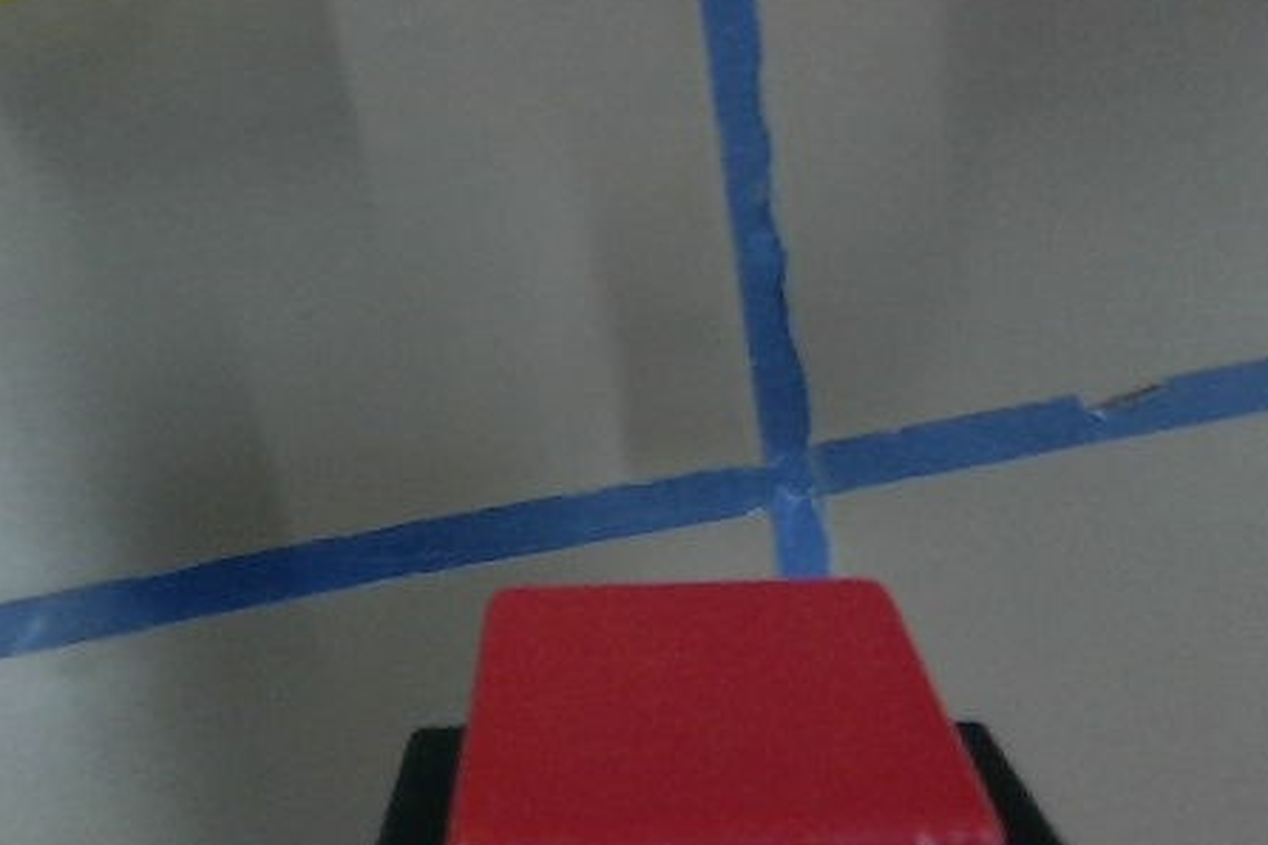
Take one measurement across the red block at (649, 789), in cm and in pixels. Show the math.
Real size ≈ 5.1 cm
Edges: (452, 789), (985, 789)
Size in pixels = 985 - 452 = 533 px
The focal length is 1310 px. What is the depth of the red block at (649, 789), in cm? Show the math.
Distance = focal length × real size / size in pixels = 1310 × 5.1 / 533 = 12.5 cm
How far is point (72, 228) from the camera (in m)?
0.214
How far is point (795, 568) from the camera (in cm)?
22.8
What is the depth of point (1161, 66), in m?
0.220
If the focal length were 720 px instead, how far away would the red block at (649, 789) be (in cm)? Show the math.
Distance = focal length × real size / size in pixels = 720 × 5.1 / 533 = 6.9 cm
